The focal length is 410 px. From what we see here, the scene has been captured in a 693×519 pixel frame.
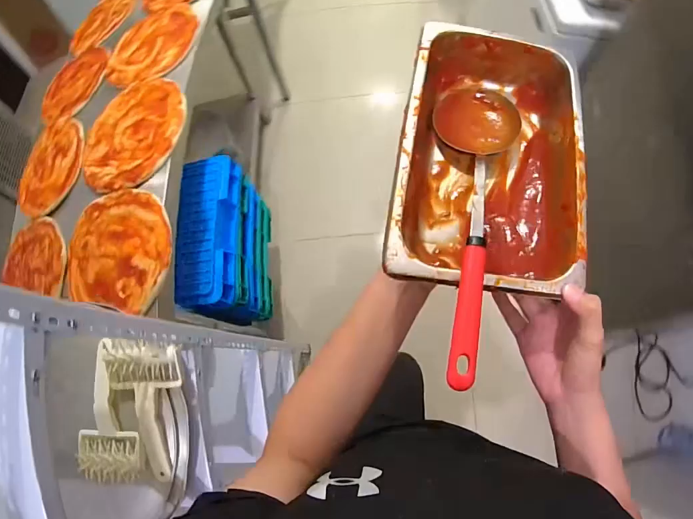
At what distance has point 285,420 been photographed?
0.337 metres

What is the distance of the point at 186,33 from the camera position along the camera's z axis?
786 millimetres

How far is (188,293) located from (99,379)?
0.393 meters

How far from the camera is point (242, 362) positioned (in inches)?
33.46

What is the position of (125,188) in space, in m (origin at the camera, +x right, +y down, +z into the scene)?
(-0.416, -0.132, 0.674)

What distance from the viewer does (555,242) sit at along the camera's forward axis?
0.306 metres

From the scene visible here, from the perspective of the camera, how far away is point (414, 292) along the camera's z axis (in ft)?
1.193

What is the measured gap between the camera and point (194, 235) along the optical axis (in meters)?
0.895

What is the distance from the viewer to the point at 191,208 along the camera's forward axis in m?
0.907

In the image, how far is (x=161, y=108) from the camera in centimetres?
71.7

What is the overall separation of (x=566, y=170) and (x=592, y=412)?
0.208 meters

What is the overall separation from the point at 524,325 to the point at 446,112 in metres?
0.217

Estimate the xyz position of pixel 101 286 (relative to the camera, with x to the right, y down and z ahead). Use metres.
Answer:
(-0.442, 0.039, 0.636)

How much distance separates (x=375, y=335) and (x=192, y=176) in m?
0.748

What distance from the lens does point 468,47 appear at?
1.197 ft

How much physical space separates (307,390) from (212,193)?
0.698 m

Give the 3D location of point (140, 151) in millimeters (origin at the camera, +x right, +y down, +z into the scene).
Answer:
(-401, -203, 693)
